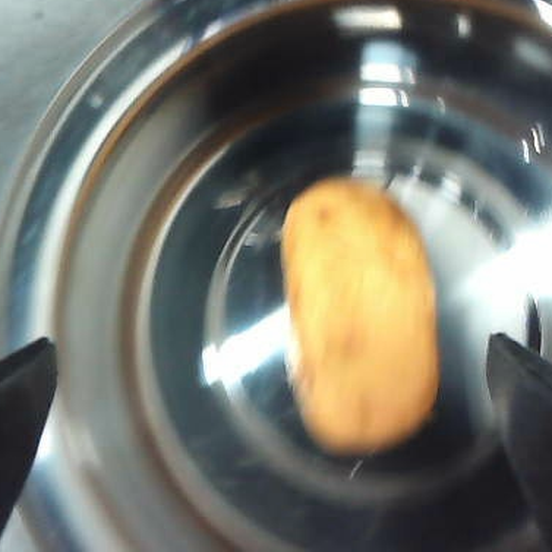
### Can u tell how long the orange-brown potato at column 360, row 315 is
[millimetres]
Roughly 94 millimetres.

